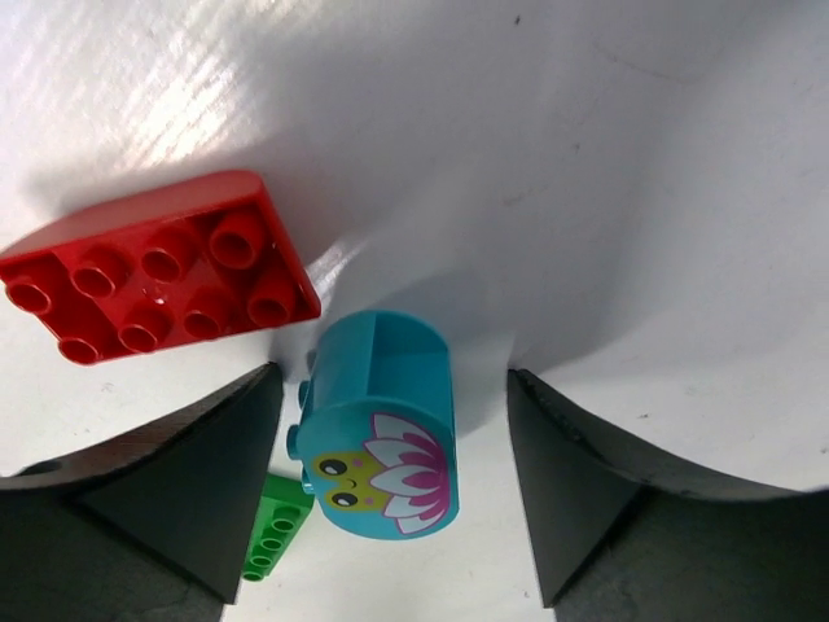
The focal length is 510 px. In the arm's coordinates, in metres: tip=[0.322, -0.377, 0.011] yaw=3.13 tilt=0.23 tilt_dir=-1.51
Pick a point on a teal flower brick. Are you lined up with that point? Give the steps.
Teal flower brick: pixel (376, 421)
Where the gripper would land: (392, 374)
Error right in the picture ≈ -0.001 m
Error up in the picture ≈ 0.016 m, ignoring height (the point only appears below the landing spot because of the viewpoint)
Picture right, in the arm's axes = (cos(yaw), sin(yaw)) = (cos(3.13), sin(3.13)) = (-1.000, 0.012)
Picture up, in the arm's axes = (-sin(yaw), cos(yaw)) = (-0.012, -1.000)
Move = error right · picture right + error up · picture up = -0.001 · (-1.000, 0.012) + 0.016 · (-0.012, -1.000) = (0.001, -0.016) m
Target = tip + move = (0.322, -0.377) + (0.001, -0.016) = (0.323, -0.393) m
Distance to move = √(0.001² + (-0.016)²) = 0.016 m
Lined up (within 0.02 m)? 0.016 < 0.02, so yes
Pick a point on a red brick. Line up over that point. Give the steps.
Red brick: pixel (162, 266)
Where the gripper would land: (392, 374)
Error right in the picture ≈ -0.045 m
Error up in the picture ≈ 0.049 m
Picture right, in the arm's axes = (cos(yaw), sin(yaw)) = (cos(3.13), sin(3.13)) = (-1.000, 0.012)
Picture up, in the arm's axes = (-sin(yaw), cos(yaw)) = (-0.012, -1.000)
Move = error right · picture right + error up · picture up = -0.045 · (-1.000, 0.012) + 0.049 · (-0.012, -1.000) = (0.044, -0.050) m
Target = tip + move = (0.322, -0.377) + (0.044, -0.050) = (0.366, -0.427) m
Distance to move = √(0.044² + (-0.050)²) = 0.067 m
Lined up before moving (within 0.02 m)? 0.067 ≥ 0.02, so no
